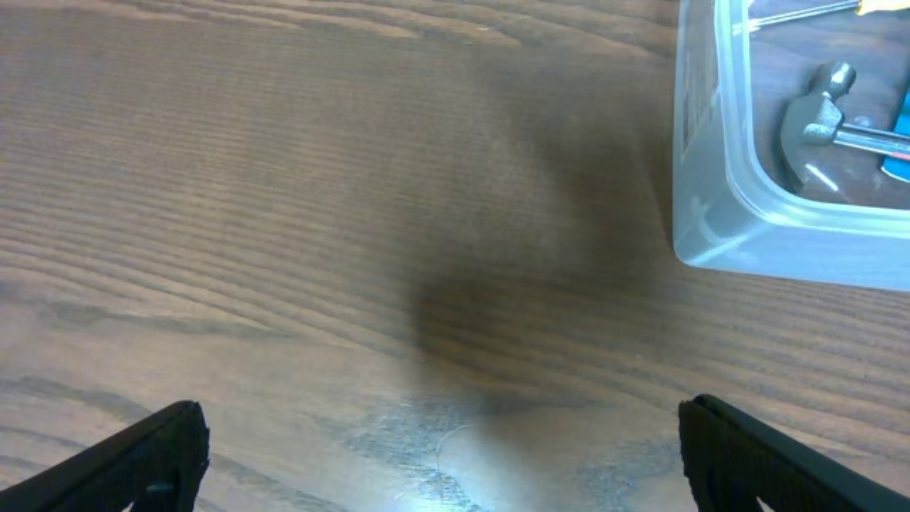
| side offset from the fingertips to the container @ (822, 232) | Right by 4 inches. |
| Up/down to aim the fingers at the container (camera frame) | Up. |
| fingertips to the container along approach axis | 2 inches. |
